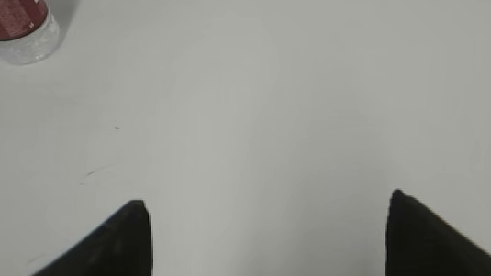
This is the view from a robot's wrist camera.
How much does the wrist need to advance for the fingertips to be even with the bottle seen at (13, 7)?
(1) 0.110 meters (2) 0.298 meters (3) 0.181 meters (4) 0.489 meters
(2)
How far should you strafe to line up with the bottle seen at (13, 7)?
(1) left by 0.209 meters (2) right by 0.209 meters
(1)
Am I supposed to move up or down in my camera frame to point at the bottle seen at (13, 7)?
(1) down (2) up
(2)
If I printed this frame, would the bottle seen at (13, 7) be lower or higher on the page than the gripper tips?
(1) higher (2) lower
(1)
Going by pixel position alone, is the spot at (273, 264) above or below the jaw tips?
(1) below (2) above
(1)
